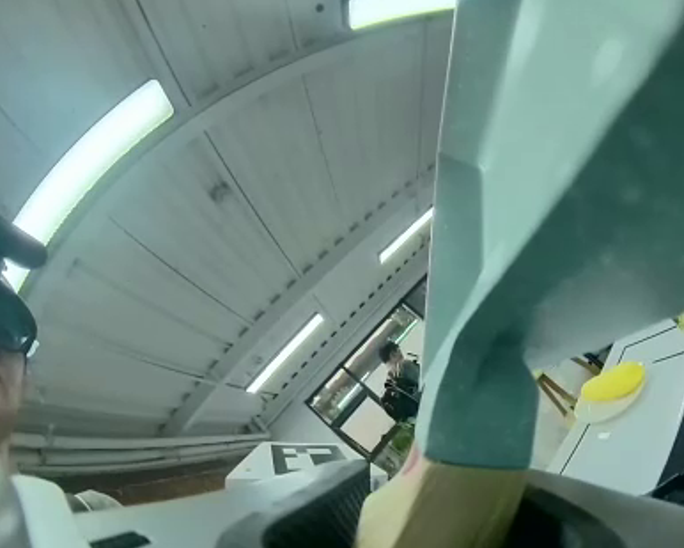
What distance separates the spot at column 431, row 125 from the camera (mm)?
2808mm

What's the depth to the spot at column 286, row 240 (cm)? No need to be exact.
252cm

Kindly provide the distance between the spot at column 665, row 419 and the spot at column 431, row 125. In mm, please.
3293mm

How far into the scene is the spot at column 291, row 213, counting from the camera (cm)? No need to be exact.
238cm

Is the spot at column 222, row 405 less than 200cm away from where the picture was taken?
No

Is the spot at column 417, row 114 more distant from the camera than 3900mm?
No

